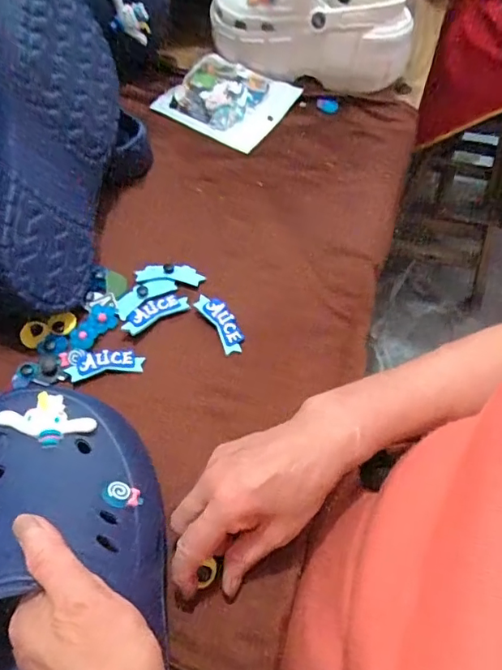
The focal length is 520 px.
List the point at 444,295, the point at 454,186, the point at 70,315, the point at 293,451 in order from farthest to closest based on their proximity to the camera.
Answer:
the point at 454,186 > the point at 444,295 > the point at 70,315 > the point at 293,451

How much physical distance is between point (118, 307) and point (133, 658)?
0.986 ft

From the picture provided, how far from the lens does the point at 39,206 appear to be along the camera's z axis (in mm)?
434

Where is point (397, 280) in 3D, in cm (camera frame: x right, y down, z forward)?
(34.7, -12.8, 125.2)

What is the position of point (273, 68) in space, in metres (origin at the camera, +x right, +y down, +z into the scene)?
(0.027, -0.316, 0.641)

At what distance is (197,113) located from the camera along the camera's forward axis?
618mm

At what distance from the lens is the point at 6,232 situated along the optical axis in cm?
40.5

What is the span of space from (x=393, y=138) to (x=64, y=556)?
1.728ft

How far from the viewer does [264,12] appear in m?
0.607

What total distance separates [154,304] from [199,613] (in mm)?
255

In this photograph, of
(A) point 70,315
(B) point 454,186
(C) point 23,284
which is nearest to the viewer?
(C) point 23,284

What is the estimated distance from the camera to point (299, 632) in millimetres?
334

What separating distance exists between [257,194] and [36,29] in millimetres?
240

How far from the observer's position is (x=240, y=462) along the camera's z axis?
0.314 m

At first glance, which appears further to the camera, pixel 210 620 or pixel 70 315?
pixel 70 315

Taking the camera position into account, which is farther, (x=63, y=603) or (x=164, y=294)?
(x=164, y=294)

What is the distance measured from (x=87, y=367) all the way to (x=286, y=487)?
8.25 inches

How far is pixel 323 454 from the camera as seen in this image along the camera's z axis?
1.048ft

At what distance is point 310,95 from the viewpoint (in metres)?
0.636

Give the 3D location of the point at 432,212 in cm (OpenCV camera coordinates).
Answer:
(49.3, -33.2, 144.8)

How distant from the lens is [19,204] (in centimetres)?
41.3

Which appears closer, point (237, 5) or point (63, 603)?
point (63, 603)

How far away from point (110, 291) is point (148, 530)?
0.765 ft
